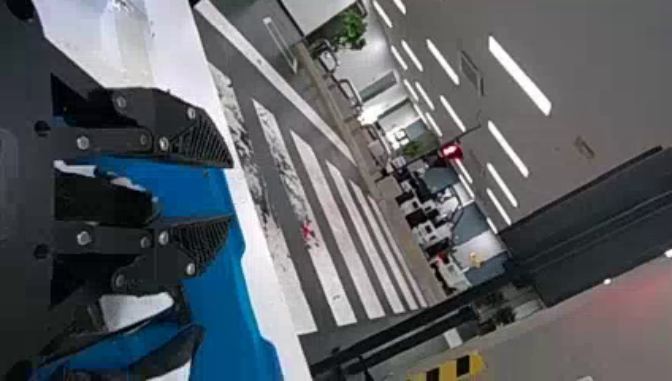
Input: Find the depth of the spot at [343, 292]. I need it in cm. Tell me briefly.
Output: In camera coordinates, the spot at [343, 292] has a depth of 280.5 centimetres.
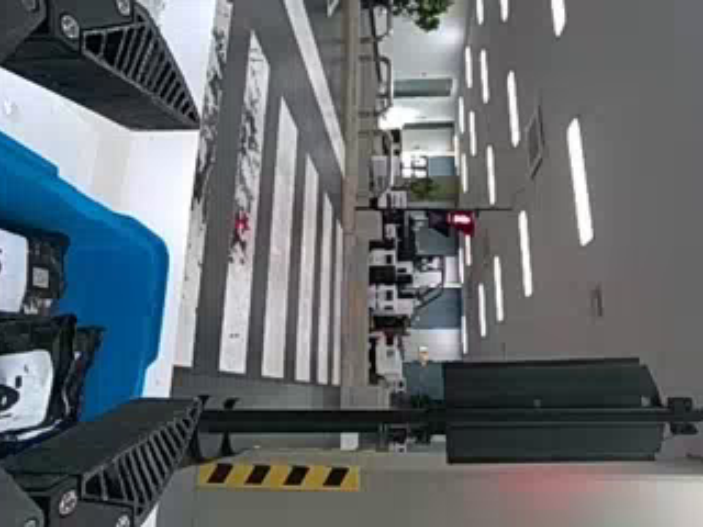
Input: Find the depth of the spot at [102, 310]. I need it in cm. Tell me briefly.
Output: In camera coordinates, the spot at [102, 310] has a depth of 46.0 centimetres.
